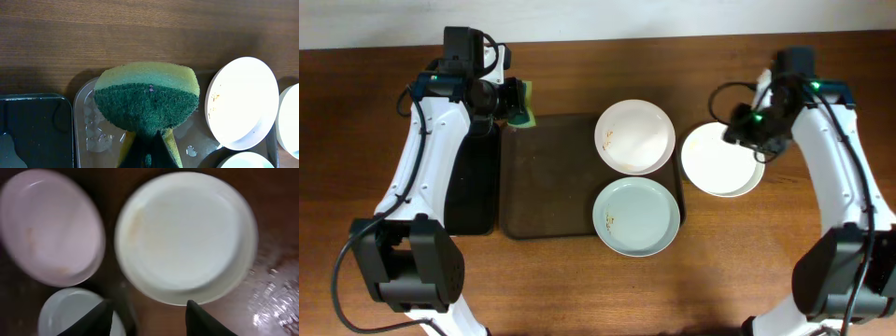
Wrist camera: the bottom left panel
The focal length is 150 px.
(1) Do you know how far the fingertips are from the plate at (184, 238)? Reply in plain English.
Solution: Close to 14.8 centimeters.
